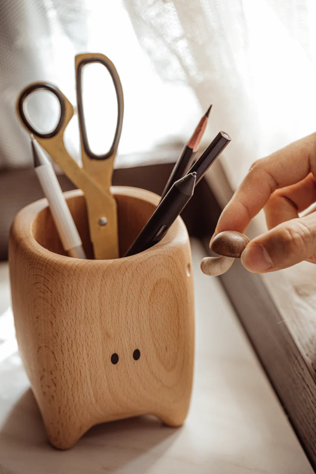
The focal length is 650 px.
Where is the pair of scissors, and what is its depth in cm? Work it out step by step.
Position in the image: (90, 161)
Opposite edges: (76, 56), (109, 258)
Size in the image = √((109 - 76)² + (258 - 56)²) = 205 px
Real size ≈ 10.6 cm
Depth = focal length · real size / size in the image = 650 · 10.6 / 205 = 33.6 cm
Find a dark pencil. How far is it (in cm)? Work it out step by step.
Position in the image: (187, 153)
Opposite edges: (163, 198), (211, 106)
Size in the image = √((211 - 163)² + (198 - 106)²) = 104 px
Real size ≈ 5.0 cm
Depth = focal length · real size / size in the image = 650 · 5.0 / 104 = 31.2 cm
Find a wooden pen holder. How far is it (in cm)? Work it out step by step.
Position in the image: (104, 319)
Opposite edges: (79, 190), (119, 418)
Size in the image = √((119 - 79)² + (418 - 190)²) = 231 px
Real size ≈ 10.7 cm
Depth = focal length · real size / size in the image = 650 · 10.7 / 231 = 30.1 cm
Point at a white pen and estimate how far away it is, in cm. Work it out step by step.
Position in the image: (57, 203)
Opposite edges: (31, 135), (78, 258)
Size in the image = √((78 - 31)² + (258 - 135)²) = 132 px
Real size ≈ 6.6 cm
Depth = focal length · real size / size in the image = 650 · 6.6 / 132 = 32.5 cm
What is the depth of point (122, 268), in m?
0.28
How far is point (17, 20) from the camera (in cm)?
41.4
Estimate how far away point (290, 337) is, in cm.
33.0
